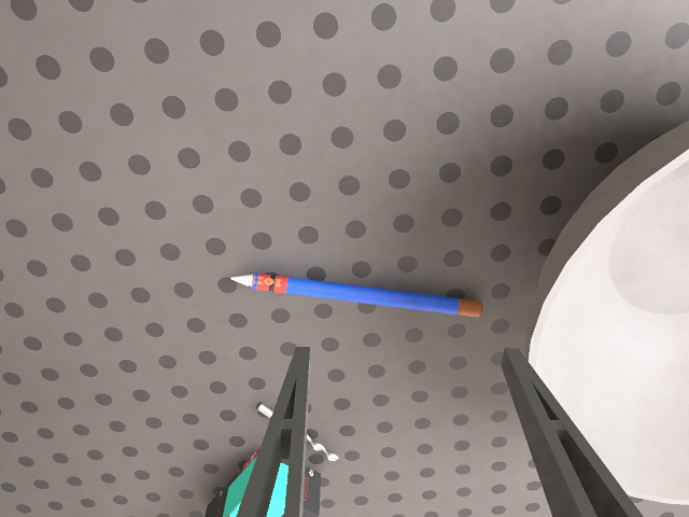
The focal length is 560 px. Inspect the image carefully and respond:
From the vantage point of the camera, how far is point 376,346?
11.40 inches

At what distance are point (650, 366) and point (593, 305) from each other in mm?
46

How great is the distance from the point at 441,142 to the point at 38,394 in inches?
10.08

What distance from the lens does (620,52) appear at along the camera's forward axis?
0.213m

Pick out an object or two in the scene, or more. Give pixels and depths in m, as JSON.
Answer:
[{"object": "box", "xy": [238, 483], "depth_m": 0.330}, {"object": "pen", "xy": [361, 294], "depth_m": 0.264}]

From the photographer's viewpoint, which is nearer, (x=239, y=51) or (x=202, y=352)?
(x=239, y=51)

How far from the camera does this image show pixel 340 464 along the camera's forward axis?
1.111 feet

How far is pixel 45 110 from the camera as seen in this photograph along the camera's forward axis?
0.225m

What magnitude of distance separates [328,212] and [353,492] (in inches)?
7.83

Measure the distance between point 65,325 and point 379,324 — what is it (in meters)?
0.160

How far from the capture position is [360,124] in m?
0.228

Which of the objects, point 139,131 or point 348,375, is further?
point 348,375

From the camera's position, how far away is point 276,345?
0.289 meters

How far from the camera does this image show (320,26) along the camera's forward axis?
20.8 centimetres

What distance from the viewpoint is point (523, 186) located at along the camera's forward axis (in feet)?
0.795

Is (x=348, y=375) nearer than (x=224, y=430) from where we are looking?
Yes

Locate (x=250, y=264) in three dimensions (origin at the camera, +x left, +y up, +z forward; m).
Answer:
(0.045, -0.003, 0.263)

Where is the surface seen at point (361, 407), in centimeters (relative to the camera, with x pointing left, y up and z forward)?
(-0.9, -8.4, 31.3)
